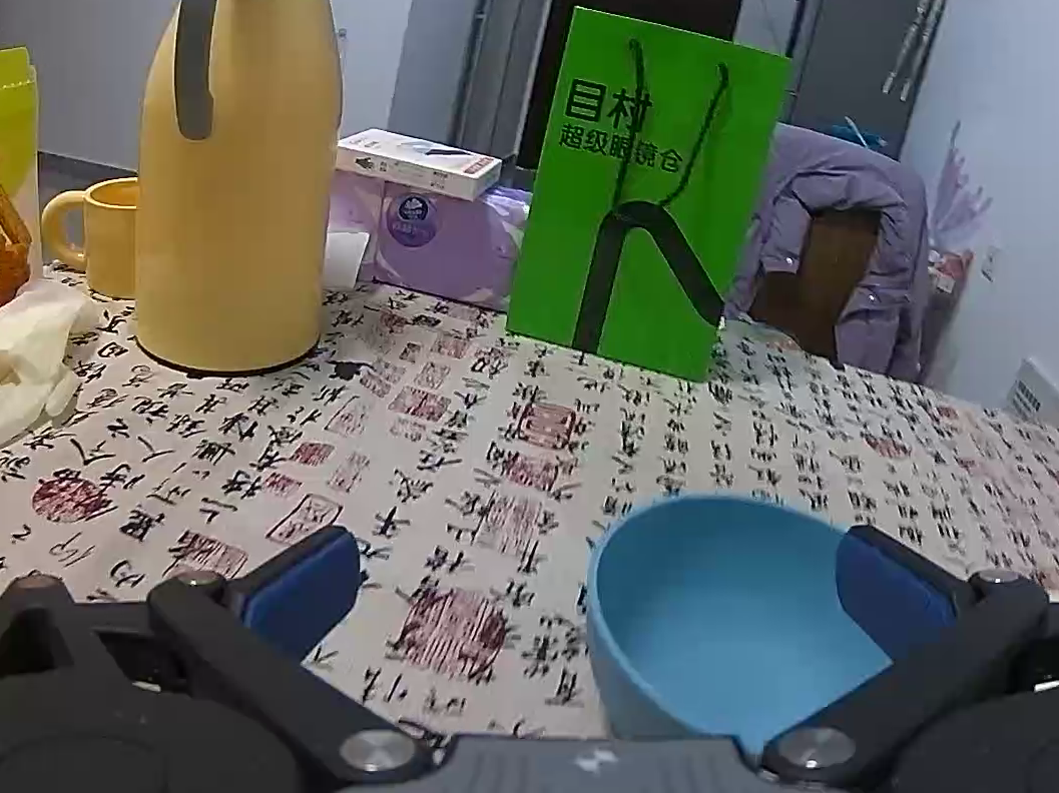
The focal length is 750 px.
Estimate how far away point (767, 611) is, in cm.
33.9
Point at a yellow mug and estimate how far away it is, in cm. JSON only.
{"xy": [104, 257], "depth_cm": 51.0}
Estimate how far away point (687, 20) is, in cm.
462.3
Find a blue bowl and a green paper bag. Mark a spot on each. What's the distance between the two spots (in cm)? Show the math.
Blue bowl: at (716, 624), depth ≈ 33.7 cm
Green paper bag: at (661, 122), depth ≈ 56.7 cm
Offset across the image ≈ 30.7 cm
Depth offset = 56.7 − 33.7 = 23.0 cm
Distance = √(offset across the image² + depth offset²) = √(30.7² + 23.0²) = 38.4 cm
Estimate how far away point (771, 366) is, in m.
0.705
